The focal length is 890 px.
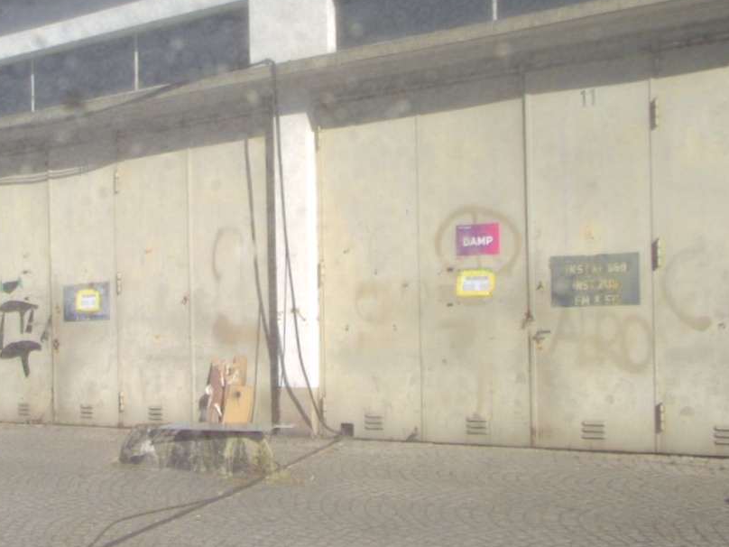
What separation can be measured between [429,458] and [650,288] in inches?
97.5

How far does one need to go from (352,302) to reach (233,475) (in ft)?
9.57

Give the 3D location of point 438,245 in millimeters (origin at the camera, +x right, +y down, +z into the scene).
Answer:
(706, -270, 9430)

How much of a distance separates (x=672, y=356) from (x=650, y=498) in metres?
2.15

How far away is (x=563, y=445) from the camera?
8.99 meters

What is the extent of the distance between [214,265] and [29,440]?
9.58 feet

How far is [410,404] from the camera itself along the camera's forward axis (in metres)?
9.47

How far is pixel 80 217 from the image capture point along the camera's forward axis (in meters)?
11.0

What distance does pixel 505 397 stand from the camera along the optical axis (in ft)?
30.0

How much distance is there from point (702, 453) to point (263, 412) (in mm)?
4316

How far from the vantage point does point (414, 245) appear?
9523 mm

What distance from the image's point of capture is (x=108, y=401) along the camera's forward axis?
1079 centimetres

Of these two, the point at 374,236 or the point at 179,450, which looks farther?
the point at 374,236

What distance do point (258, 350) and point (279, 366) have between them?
1.08 feet

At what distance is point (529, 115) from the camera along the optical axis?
916 cm

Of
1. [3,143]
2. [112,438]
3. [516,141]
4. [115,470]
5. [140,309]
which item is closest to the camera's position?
[115,470]

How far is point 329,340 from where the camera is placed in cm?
980

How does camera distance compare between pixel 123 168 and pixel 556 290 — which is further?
pixel 123 168

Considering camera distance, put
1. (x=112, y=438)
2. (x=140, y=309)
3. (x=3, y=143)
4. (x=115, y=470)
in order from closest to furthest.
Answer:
(x=115, y=470) < (x=112, y=438) < (x=140, y=309) < (x=3, y=143)

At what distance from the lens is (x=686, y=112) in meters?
8.74

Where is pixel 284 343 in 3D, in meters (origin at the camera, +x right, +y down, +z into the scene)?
(-0.89, 0.74, 9.84)

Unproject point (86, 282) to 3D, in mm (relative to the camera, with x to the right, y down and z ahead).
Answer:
(-3559, 90, 10980)

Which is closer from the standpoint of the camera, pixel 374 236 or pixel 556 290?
pixel 556 290
